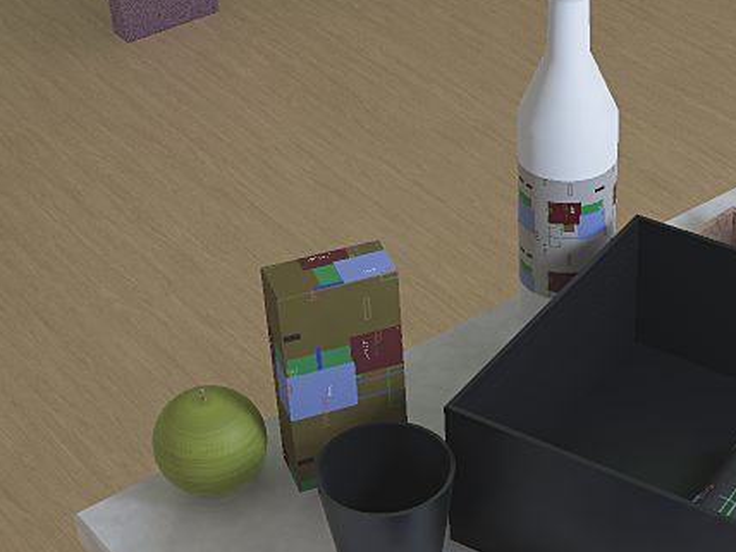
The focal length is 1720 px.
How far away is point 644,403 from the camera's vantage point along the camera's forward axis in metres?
1.28

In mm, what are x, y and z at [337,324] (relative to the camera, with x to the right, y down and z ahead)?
(-20, 32, 1156)

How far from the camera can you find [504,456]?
110.1 cm

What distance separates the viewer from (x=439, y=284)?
276.6 centimetres

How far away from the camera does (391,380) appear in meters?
1.20

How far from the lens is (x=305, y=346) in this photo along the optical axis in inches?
45.59

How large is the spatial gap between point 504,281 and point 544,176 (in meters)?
1.50

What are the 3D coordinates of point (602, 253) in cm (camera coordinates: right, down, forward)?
(17.0, -1.6, 123.9)

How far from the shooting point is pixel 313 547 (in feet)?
3.89

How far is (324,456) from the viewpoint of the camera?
1.12m

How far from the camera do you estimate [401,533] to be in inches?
42.66

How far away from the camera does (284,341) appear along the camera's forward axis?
1150 millimetres

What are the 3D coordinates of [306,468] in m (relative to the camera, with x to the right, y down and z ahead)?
(-0.043, 0.136, 1.219)
